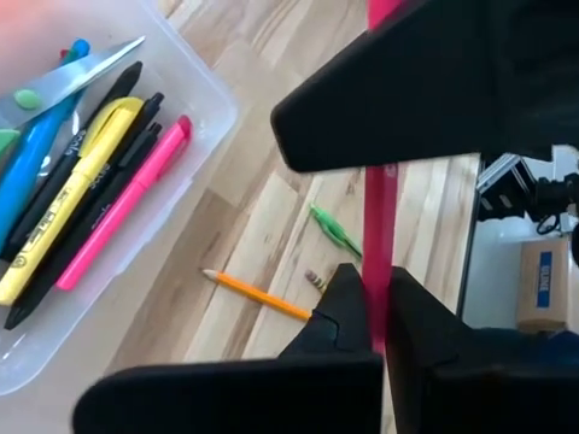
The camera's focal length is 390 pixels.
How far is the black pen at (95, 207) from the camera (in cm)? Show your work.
True size ≈ 14.3 cm
Edges: (6, 328), (157, 124)
Size in pixels = sqrt((157 - 6)^2 + (328 - 124)^2) = 254 px
Depth = focal length * true size / size in pixels = 390 * 14.3 / 254 = 22.0 cm
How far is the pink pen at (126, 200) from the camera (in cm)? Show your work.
True size ≈ 13.4 cm
Edges: (58, 287), (190, 121)
Size in pixels = sqrt((190 - 58)^2 + (287 - 121)^2) = 212 px
Depth = focal length * true size / size in pixels = 390 * 13.4 / 212 = 24.7 cm
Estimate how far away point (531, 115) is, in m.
0.065
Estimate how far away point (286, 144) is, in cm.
6.8
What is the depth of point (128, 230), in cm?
24.9
